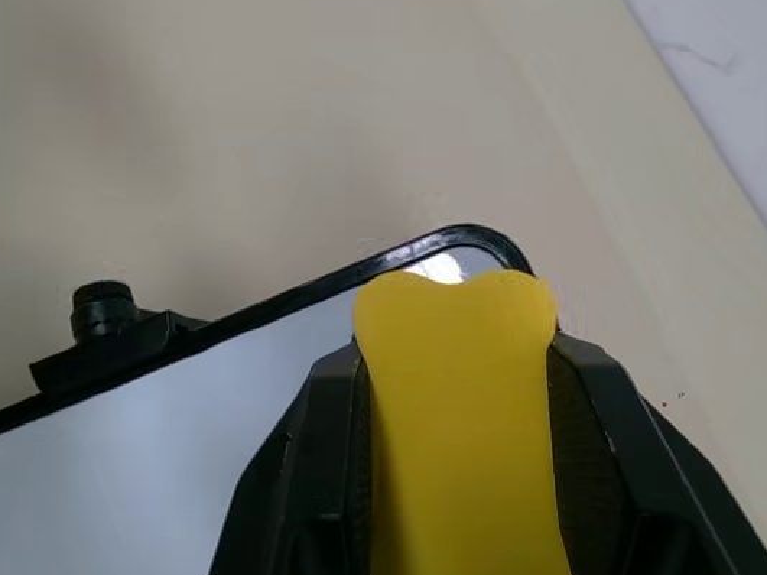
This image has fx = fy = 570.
Depth to the black knob at (106, 308), please. -> 125mm
How wide is the black knob at (106, 308) from the gripper's point of view? -> 14mm
